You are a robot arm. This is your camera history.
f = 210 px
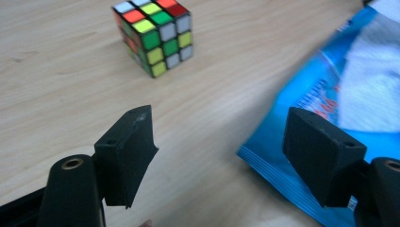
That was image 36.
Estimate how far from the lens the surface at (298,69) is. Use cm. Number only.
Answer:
23.1
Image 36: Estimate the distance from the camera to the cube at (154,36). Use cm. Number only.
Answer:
18.8
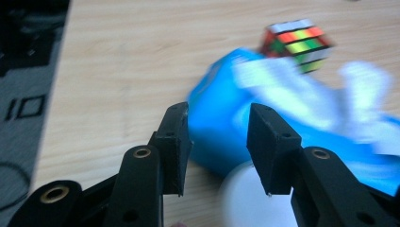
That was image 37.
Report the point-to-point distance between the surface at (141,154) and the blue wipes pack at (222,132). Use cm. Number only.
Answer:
9.5
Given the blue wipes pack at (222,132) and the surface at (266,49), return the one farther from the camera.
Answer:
surface at (266,49)
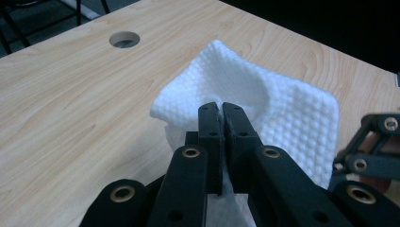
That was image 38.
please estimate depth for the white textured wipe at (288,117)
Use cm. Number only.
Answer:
10.9
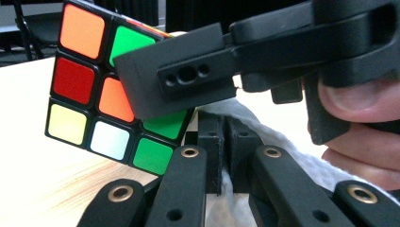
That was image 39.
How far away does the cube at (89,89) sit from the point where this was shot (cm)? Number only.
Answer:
6.6
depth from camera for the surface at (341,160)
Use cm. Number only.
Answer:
9.4
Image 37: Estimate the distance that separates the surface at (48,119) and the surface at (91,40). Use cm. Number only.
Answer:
13.8
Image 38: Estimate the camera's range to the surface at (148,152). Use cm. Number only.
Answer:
22.3
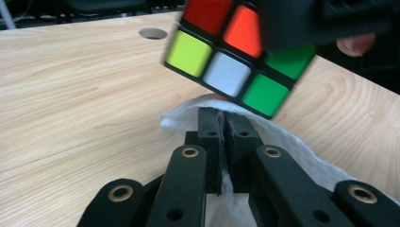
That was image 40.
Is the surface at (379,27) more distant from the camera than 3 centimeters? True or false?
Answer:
true
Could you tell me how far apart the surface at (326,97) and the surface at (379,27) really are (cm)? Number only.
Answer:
26.4
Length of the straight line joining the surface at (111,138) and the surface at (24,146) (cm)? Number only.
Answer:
6.7
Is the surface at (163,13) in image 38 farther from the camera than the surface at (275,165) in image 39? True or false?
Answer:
true
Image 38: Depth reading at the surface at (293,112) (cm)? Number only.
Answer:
10.9
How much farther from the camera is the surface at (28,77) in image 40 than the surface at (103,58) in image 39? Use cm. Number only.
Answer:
16.7
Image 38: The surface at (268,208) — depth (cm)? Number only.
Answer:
6.1
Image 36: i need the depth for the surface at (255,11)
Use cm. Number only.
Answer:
28.9
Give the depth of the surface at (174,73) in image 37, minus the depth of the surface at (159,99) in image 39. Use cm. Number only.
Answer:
21.0
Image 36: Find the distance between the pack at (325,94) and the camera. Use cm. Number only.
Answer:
20.6
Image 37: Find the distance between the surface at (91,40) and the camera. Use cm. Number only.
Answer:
29.6
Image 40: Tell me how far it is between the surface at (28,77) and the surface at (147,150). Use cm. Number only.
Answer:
17.1
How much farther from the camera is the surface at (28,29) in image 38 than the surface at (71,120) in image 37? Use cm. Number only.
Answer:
98.7
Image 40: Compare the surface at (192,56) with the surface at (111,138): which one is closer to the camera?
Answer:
surface at (192,56)
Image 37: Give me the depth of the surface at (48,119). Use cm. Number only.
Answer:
21.7
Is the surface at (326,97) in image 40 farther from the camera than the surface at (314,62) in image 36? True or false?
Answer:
true
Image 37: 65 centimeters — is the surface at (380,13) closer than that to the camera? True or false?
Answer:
true
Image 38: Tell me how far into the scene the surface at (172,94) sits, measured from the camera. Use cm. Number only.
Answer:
13.6
